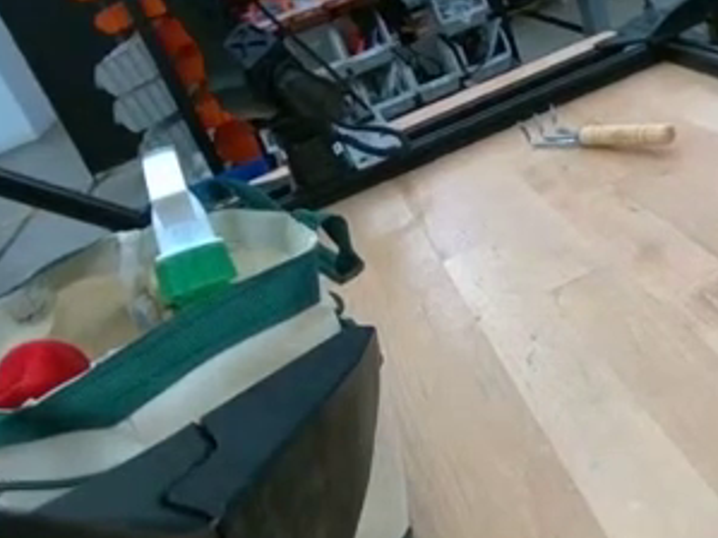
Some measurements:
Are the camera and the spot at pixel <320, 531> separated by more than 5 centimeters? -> yes
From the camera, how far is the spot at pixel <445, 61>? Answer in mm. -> 2389 millimeters
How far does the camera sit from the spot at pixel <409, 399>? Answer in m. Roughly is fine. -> 0.44 meters
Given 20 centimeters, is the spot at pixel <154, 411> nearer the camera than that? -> no
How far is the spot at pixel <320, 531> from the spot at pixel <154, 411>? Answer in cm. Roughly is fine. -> 20 centimeters
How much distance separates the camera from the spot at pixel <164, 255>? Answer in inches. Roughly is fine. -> 13 inches
